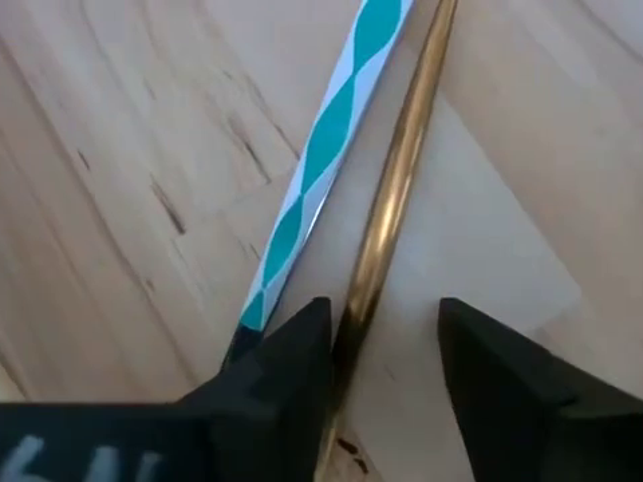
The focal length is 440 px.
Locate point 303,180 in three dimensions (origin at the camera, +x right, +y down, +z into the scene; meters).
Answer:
(-0.004, -0.015, 0.106)

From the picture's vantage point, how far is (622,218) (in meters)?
0.115

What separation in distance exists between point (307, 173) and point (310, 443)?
61mm

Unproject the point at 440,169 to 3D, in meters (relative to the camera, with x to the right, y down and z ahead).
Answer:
(0.032, -0.019, 0.115)

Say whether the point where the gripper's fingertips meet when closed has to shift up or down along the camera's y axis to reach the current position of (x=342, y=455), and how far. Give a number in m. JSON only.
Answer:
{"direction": "down", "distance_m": 0.031}

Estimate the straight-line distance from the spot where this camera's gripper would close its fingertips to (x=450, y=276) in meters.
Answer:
0.020

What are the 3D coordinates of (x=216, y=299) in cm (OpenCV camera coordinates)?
(-2.7, 1.5, 11.3)

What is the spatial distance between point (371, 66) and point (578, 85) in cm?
6.6

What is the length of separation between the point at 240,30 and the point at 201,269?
7.2cm

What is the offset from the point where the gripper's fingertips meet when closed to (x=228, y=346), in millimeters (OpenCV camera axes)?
(-40, 7, 2)

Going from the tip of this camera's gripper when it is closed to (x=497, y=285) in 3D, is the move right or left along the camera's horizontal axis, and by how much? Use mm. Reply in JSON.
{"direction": "right", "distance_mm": 30}

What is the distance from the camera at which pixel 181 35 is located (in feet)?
0.422

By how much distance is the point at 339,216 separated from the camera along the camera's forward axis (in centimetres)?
11.2

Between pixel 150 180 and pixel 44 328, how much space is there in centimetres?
4.6

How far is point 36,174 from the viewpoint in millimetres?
120

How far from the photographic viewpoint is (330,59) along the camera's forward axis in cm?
12.7

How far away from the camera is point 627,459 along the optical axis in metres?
0.042

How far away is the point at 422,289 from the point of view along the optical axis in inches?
4.28

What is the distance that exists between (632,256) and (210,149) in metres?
0.120

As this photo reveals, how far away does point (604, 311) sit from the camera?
0.358ft

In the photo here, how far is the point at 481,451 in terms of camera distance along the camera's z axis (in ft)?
0.253

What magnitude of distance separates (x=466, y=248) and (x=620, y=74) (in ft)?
0.245
